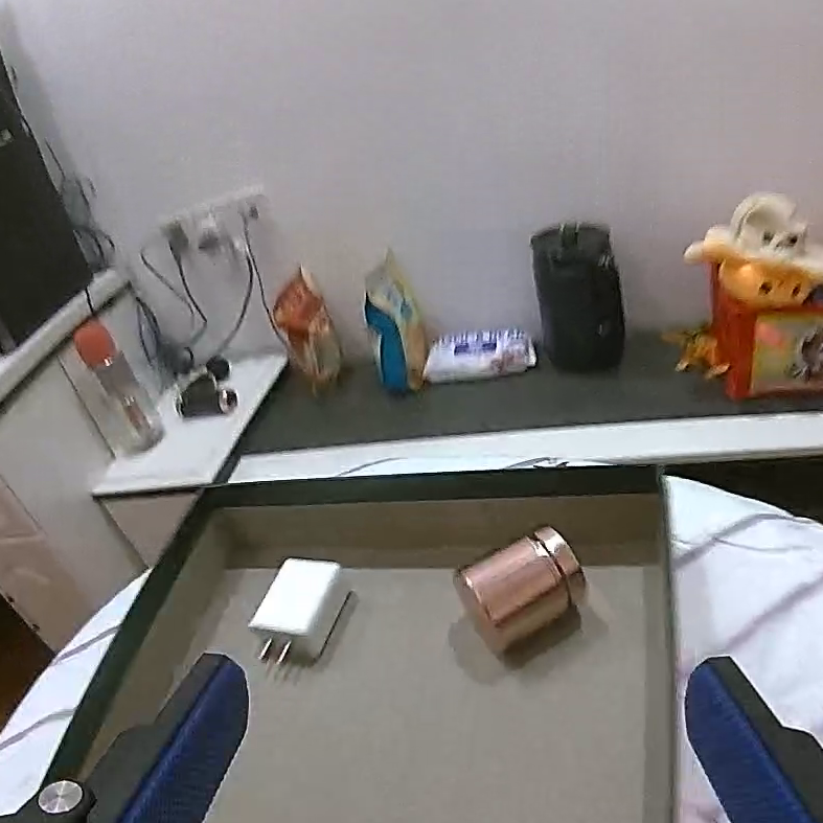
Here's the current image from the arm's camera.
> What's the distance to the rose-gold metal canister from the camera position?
The rose-gold metal canister sits about 29.8 centimeters away.
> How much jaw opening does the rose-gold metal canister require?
Looks like 5.7 centimeters.
